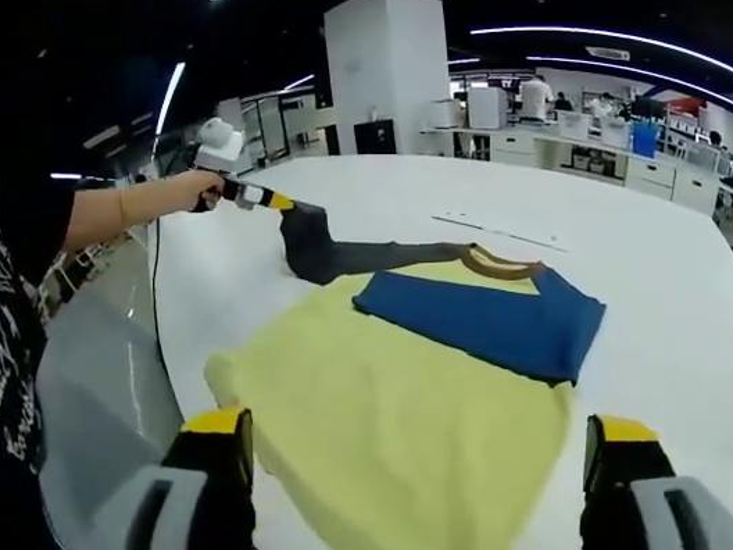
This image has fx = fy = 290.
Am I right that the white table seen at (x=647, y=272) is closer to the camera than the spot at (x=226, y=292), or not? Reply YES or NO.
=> YES
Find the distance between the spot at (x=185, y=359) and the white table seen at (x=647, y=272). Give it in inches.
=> 28.7 in
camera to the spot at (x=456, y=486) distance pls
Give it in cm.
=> 16.9 cm
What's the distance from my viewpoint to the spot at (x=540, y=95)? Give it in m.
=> 2.994 m
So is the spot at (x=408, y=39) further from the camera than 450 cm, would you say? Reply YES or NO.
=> NO
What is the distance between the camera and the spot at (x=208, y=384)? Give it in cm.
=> 30.4 cm
